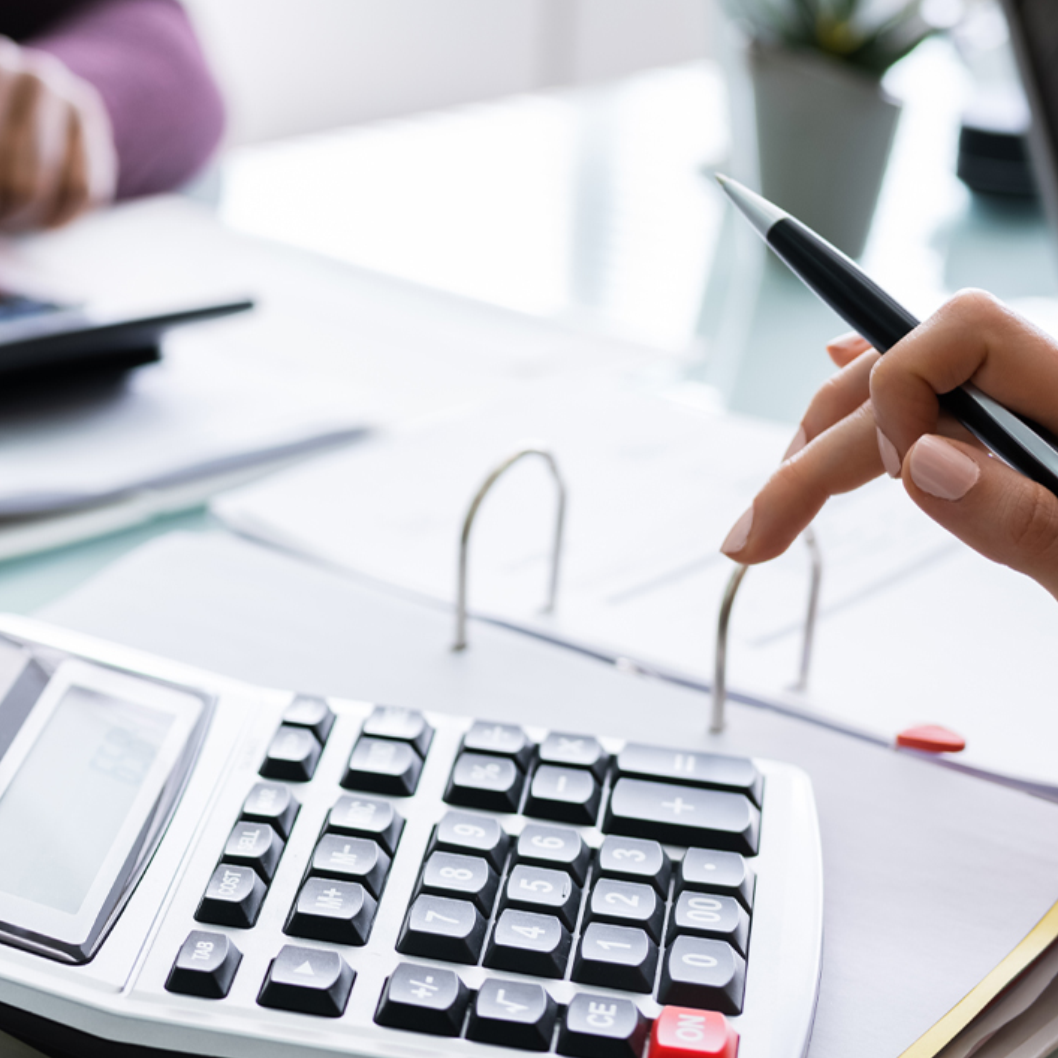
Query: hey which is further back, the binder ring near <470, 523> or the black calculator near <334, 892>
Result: the binder ring
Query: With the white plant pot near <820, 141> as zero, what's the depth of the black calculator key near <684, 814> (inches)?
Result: roughly -17.6 inches
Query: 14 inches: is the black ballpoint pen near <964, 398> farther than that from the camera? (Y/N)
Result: Y
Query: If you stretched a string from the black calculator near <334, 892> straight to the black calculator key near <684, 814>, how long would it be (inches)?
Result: roughly 2.8 inches
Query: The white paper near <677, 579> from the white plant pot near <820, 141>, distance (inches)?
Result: roughly 13.5 inches
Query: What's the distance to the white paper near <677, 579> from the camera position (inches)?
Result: roughly 28.5 inches
